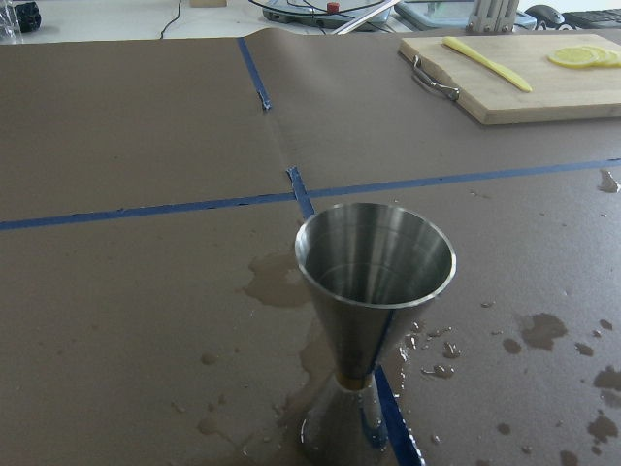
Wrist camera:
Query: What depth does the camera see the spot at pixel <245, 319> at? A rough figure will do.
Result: 26 centimetres.
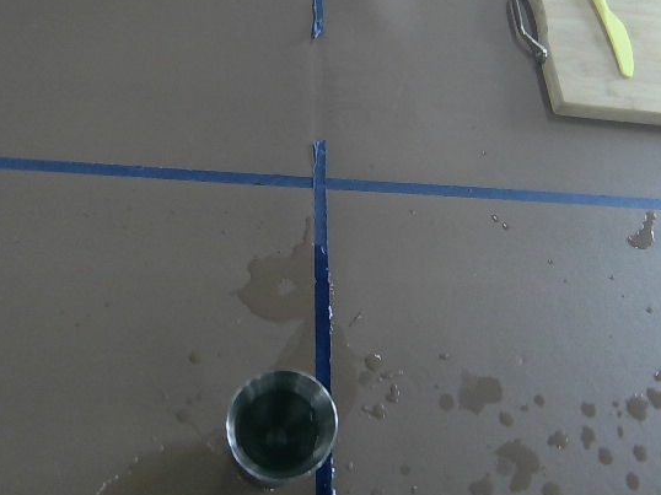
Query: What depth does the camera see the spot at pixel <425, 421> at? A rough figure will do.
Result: 37 centimetres.
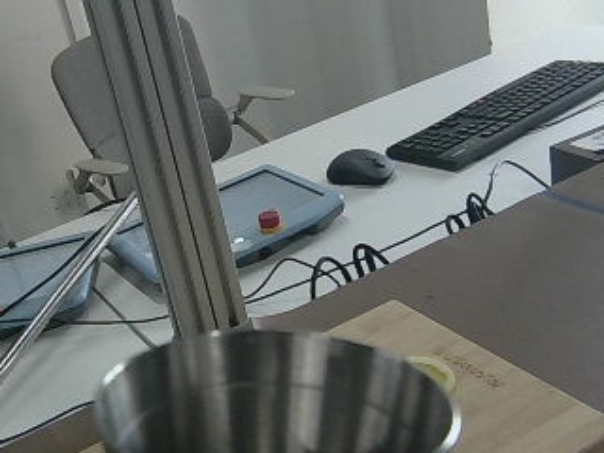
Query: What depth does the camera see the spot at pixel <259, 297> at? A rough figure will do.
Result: 105 centimetres.
